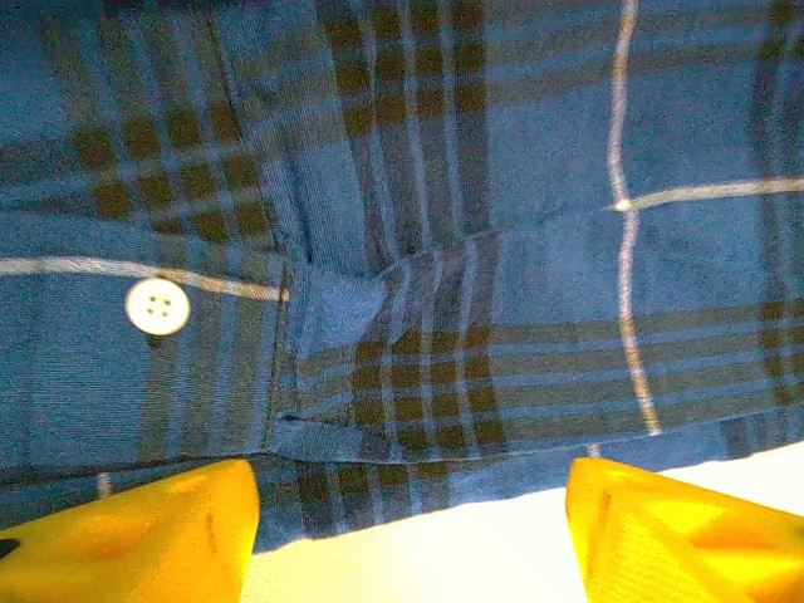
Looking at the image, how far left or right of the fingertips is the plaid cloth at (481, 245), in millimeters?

right: 20 millimeters

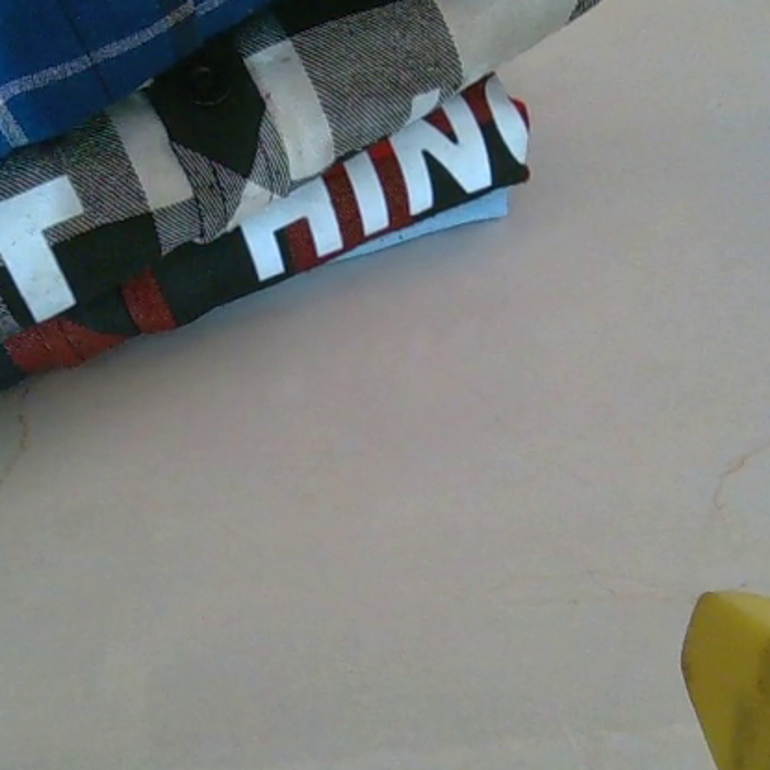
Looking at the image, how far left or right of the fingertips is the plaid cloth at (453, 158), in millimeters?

right: 40 millimeters

